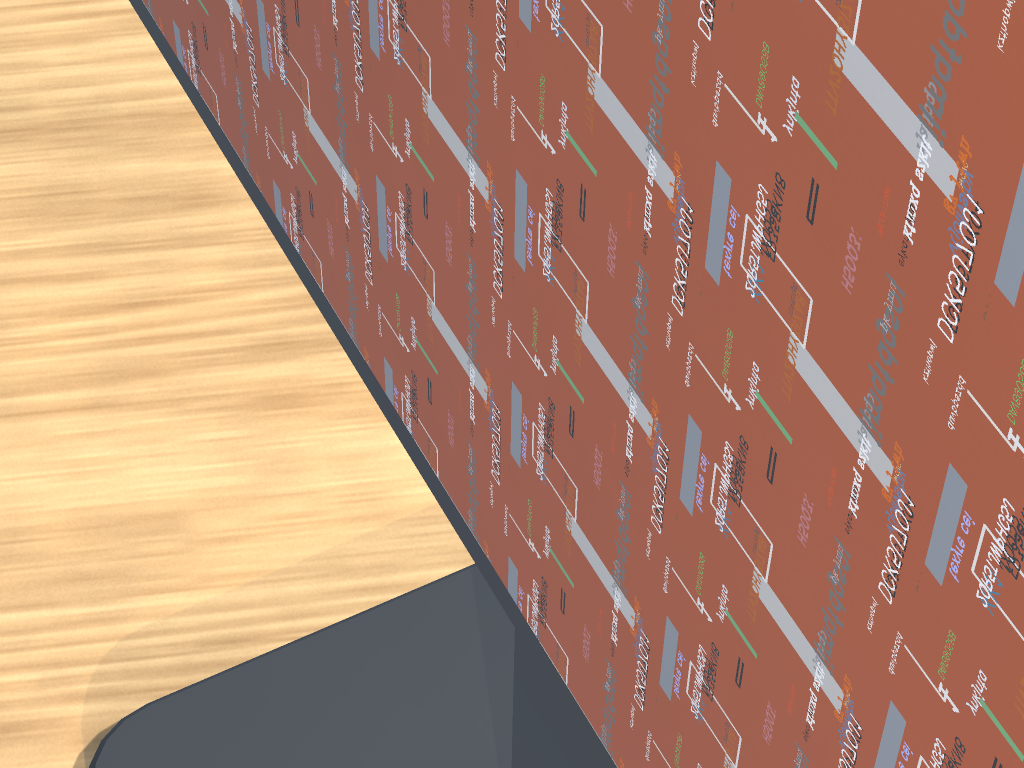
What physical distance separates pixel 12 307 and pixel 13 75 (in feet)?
0.320

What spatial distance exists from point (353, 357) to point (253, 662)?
0.142m

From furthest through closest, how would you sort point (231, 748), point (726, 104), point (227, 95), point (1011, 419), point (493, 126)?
point (231, 748), point (227, 95), point (493, 126), point (726, 104), point (1011, 419)

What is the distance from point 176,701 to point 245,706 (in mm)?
18

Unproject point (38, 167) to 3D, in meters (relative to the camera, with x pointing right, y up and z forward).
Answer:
(-0.149, 0.068, 0.810)

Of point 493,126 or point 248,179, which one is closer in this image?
point 493,126

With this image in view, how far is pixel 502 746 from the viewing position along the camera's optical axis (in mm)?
673

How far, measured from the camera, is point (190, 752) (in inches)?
26.43

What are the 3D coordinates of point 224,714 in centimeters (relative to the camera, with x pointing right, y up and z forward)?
(-7.6, -8.7, 67.8)

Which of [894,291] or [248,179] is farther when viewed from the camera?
[248,179]

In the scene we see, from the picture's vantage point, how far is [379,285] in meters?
0.532

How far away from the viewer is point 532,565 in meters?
0.506

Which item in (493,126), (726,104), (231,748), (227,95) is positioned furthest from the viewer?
(231,748)

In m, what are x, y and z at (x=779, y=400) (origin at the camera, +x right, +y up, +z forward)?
(0.038, -0.002, 0.363)

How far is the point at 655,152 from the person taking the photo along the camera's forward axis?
371mm

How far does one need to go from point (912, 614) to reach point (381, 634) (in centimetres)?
35.9

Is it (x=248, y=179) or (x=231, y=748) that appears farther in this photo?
(x=231, y=748)

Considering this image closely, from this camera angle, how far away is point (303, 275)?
0.590 metres

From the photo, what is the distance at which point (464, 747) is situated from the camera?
0.673 metres

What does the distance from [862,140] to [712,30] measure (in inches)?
1.41

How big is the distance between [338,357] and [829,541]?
412 mm

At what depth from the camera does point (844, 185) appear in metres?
0.319

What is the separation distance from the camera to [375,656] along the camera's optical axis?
2.263 ft
